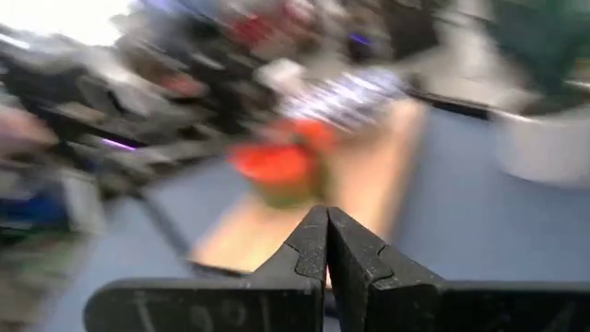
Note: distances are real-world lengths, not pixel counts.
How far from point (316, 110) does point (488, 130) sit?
279mm

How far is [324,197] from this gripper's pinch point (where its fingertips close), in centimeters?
26.9

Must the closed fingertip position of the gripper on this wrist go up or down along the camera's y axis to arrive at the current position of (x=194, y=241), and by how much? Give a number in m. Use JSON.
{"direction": "down", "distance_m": 0.089}

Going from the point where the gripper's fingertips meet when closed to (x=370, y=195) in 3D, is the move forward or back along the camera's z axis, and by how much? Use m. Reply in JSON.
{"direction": "forward", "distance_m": 0.250}

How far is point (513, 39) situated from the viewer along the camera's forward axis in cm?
27.9

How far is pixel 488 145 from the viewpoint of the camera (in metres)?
0.445

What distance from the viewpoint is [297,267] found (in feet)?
0.206

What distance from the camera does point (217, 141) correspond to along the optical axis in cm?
78.3

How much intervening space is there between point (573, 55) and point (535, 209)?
153 mm

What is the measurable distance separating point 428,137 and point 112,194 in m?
0.738

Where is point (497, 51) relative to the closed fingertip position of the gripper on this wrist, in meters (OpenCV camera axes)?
(0.187, -0.137, 0.186)

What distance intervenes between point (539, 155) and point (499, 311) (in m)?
0.368

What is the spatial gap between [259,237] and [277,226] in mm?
25

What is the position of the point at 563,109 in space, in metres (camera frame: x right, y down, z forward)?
(0.275, -0.063, 0.309)

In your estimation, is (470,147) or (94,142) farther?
(94,142)

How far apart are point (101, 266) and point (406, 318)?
1.827 ft

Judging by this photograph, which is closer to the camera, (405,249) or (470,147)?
(405,249)

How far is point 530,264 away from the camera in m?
0.266

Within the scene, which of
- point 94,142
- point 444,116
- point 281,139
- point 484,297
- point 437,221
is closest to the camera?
point 484,297

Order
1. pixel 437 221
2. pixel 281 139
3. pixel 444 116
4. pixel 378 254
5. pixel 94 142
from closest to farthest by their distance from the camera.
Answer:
pixel 378 254, pixel 437 221, pixel 281 139, pixel 444 116, pixel 94 142

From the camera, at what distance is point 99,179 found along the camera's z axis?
2.470 feet

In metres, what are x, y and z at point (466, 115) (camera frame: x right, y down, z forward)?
(0.306, -0.099, 0.541)

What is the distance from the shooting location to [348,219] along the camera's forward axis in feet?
0.299

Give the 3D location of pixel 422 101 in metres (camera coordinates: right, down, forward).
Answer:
(0.269, -0.148, 0.646)

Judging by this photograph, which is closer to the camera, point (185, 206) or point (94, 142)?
point (185, 206)

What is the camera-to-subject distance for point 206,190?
603 mm

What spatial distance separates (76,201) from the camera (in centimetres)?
67.3
